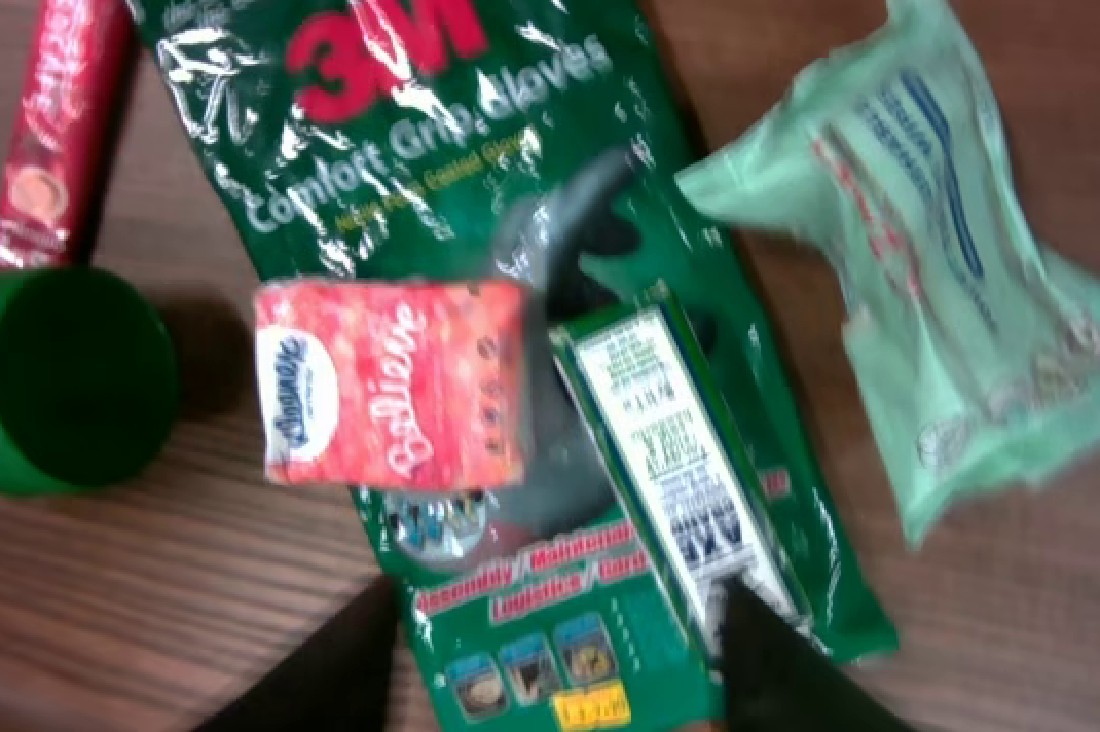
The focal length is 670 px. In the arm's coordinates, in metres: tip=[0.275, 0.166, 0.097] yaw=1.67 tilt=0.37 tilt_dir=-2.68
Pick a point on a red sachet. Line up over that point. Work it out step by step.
Red sachet: at (389, 360)
Going straight down, the gripper lands at: (600, 475)
Error right in the picture ≈ -0.056 m
Error up in the picture ≈ 0.028 m
Picture right, in the arm's axes = (cos(yaw), sin(yaw)) = (cos(1.67), sin(1.67)) = (-0.099, 0.995)
Picture up, in the arm's axes = (-sin(yaw), cos(yaw)) = (-0.995, -0.099)
Move = error right * picture right + error up * picture up = -0.056 * (-0.099, 0.995) + 0.028 * (-0.995, -0.099) = (-0.022, -0.058) m
Target = tip + move = (0.275, 0.166) + (-0.022, -0.058) = (0.253, 0.108) m
Length of the move = sqrt((-0.022)^2 + (-0.058)^2) = 0.062 m
Lined up to begin with (within 0.02 m)? 0.062 >= 0.02, so no
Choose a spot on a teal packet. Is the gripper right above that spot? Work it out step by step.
Teal packet: at (1010, 358)
Going straight down, the gripper lands at: (600, 475)
Error right in the picture ≈ 0.091 m
Error up in the picture ≈ 0.031 m
Picture right, in the arm's axes = (cos(yaw), sin(yaw)) = (cos(1.67), sin(1.67)) = (-0.099, 0.995)
Picture up, in the arm's axes = (-sin(yaw), cos(yaw)) = (-0.995, -0.099)
Move = error right * picture right + error up * picture up = 0.091 * (-0.099, 0.995) + 0.031 * (-0.995, -0.099) = (-0.040, 0.087) m
Target = tip + move = (0.275, 0.166) + (-0.040, 0.087) = (0.235, 0.253) m
Length of the move = sqrt((-0.040)^2 + 0.087^2) = 0.096 m
Lined up (within 0.02 m)? 0.096 >= 0.02, so no
